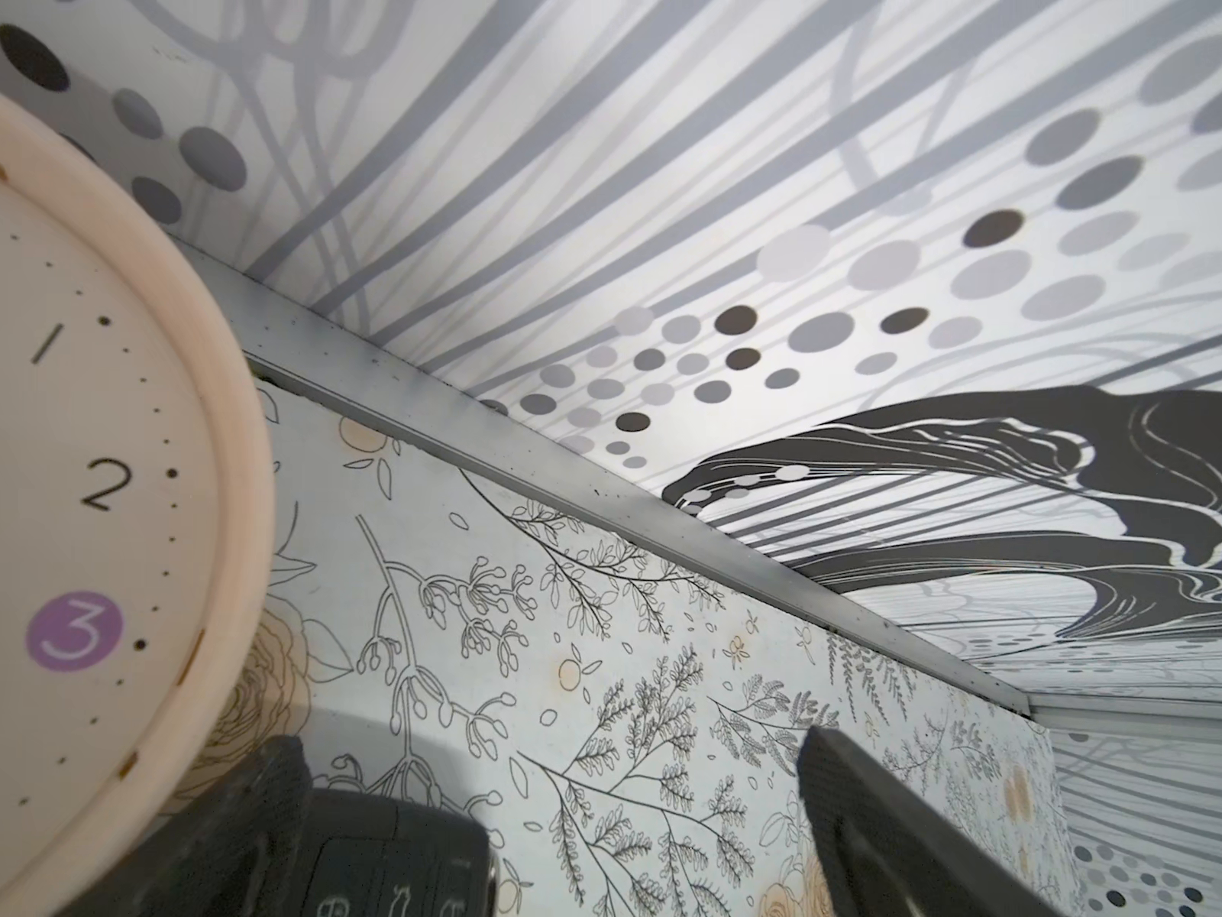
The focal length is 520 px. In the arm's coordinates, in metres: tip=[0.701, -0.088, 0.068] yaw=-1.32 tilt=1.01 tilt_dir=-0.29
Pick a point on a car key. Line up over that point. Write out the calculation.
Car key: at (392, 861)
Where the gripper would land: (414, 727)
Error right in the image ≈ -0.012 m
Error up in the image ≈ -0.021 m
Image right, in the arm's axes = (cos(yaw), sin(yaw)) = (cos(-1.32), sin(-1.32)) = (0.248, -0.969)
Image up, in the arm's axes = (-sin(yaw), cos(yaw)) = (0.969, 0.248)
Move = error right × image right + error up × image up = -0.012 × (0.248, -0.969) + (-0.021) × (0.969, 0.248) = (-0.023, 0.006) m
Target = tip + move = (0.701, -0.088) + (-0.023, 0.006) = (0.678, -0.082) m
Distance to move = √((-0.023)² + 0.006²) = 0.024 m
Lined up before moving (within 0.02 m)? 0.024 ≥ 0.02, so no
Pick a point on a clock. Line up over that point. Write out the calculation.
Clock: at (2, 475)
Where the gripper would land: (414, 727)
Error right in the image ≈ -0.084 m
Error up in the image ≈ 0.040 m
Image right, in the arm's axes = (cos(yaw), sin(yaw)) = (cos(-1.32), sin(-1.32)) = (0.248, -0.969)
Image up, in the arm's axes = (-sin(yaw), cos(yaw)) = (0.969, 0.248)
Move = error right × image right + error up × image up = -0.084 × (0.248, -0.969) + 0.040 × (0.969, 0.248) = (0.018, 0.091) m
Target = tip + move = (0.701, -0.088) + (0.018, 0.091) = (0.719, 0.003) m
Distance to move = √(0.018² + 0.091²) = 0.093 m
Lined up before moving (within 0.02 m)? 0.093 ≥ 0.02, so no
